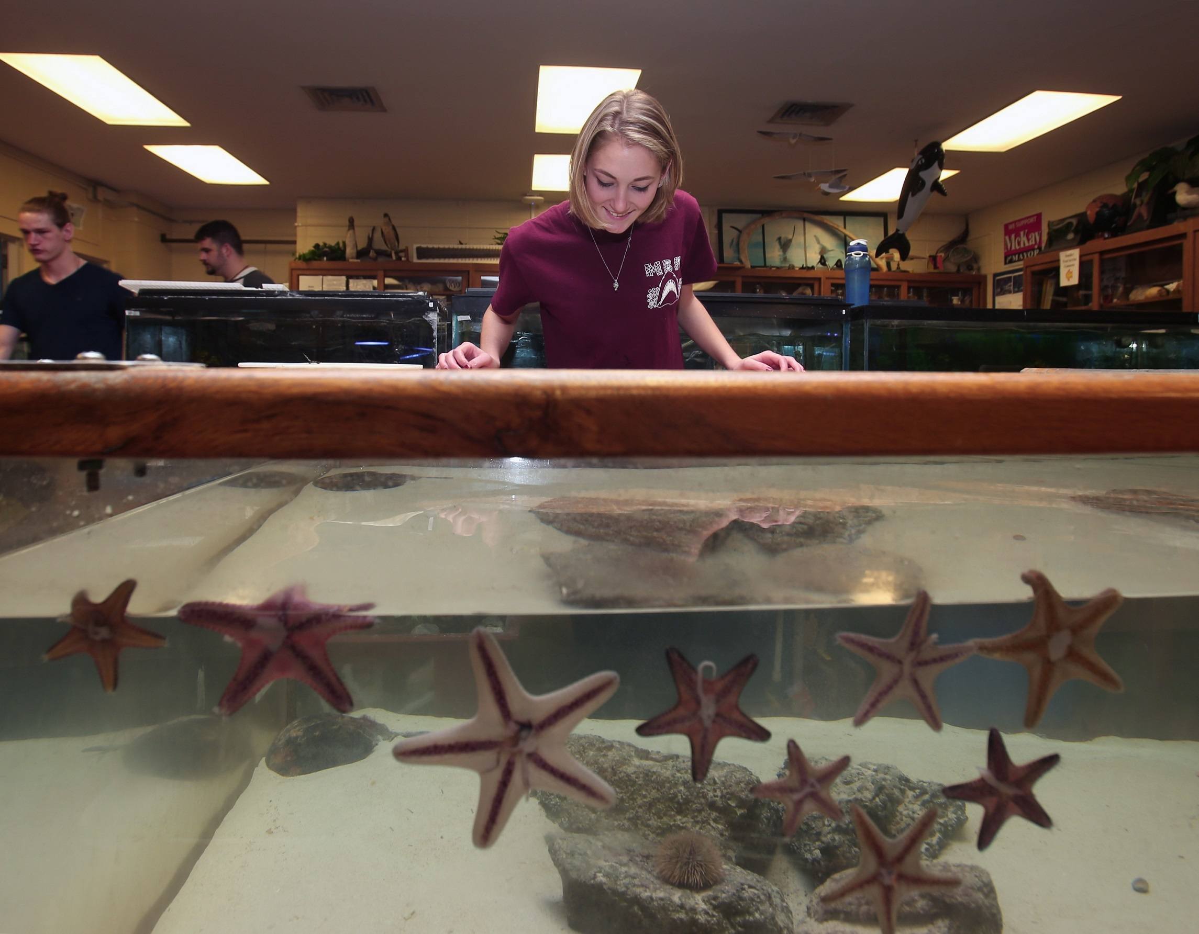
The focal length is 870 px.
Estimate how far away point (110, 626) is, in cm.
107.4
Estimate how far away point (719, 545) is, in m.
1.120
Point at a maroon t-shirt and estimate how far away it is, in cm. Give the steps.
Pixel: (590, 294)
Opposite edges: (497, 291), (714, 277)
Apparent size = √((714 - 497)² + (291 - 277)²) = 217 px
Real size ≈ 47.9 cm
Depth = focal length × real size / apparent size = 870 × 47.9 / 217 = 192.0 cm
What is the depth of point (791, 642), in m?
1.118
